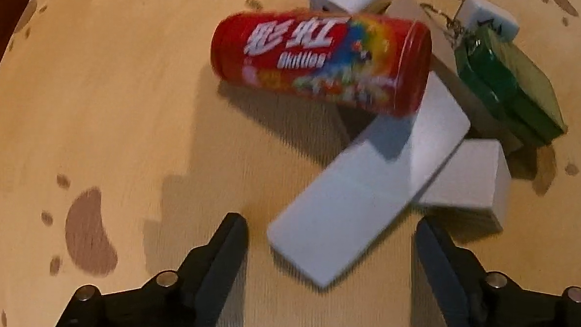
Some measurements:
For my lab report, what is the width of the flat white slab?
Options: 19.9 cm | 11.1 cm | 3.4 cm | 6.2 cm
3.4 cm
Please report the distance between the lens and the flat white slab.
Options: 6.8 cm | 11.8 cm
11.8 cm
From this vantage point, how far off is the paw-print counter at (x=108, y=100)?
Options: 21.9 cm | 14.1 cm
14.1 cm
